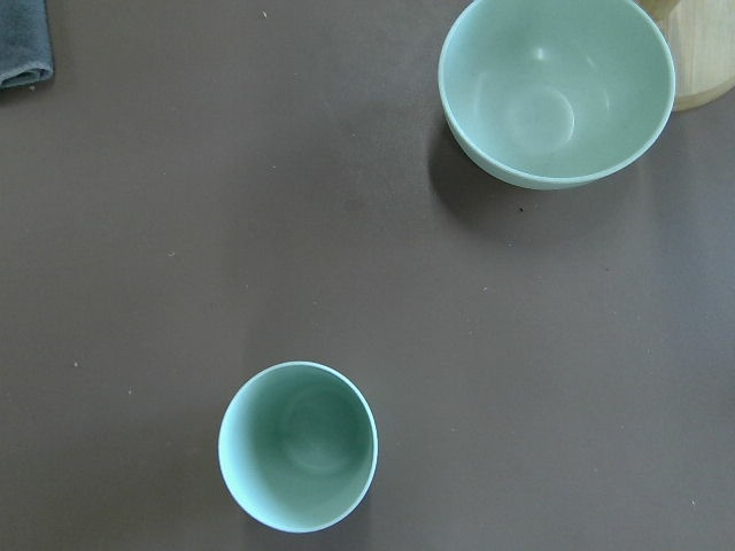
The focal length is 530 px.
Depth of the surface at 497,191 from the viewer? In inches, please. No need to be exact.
14 inches
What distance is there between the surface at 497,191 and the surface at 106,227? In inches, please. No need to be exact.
11 inches
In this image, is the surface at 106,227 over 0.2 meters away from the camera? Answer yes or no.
Yes
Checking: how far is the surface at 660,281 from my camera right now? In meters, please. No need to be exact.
0.34 meters
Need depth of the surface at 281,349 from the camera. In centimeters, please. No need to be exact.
34 centimeters
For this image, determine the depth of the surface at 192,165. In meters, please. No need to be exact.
0.37 meters
